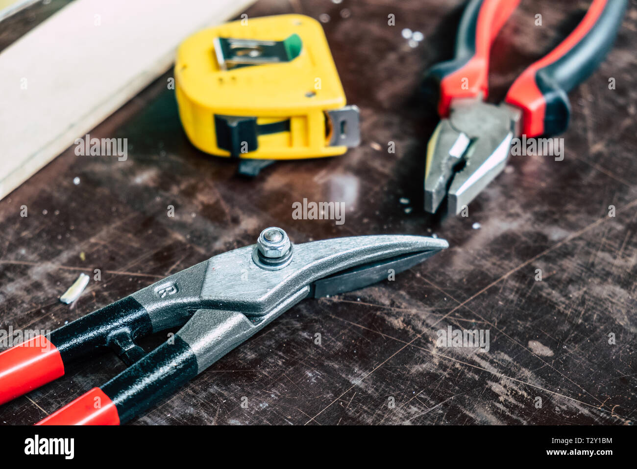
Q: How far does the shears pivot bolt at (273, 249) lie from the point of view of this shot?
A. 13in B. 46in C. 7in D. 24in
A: A. 13in
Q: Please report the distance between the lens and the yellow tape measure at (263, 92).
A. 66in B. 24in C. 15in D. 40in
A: C. 15in
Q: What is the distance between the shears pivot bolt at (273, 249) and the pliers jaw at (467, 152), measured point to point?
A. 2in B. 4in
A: B. 4in
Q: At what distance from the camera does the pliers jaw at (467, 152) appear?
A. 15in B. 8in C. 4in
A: A. 15in
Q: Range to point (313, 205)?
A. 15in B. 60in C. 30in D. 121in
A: A. 15in
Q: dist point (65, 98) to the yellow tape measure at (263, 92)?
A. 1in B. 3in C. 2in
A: B. 3in
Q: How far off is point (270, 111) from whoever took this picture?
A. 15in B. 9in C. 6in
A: A. 15in
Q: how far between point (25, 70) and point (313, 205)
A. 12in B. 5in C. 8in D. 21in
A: B. 5in
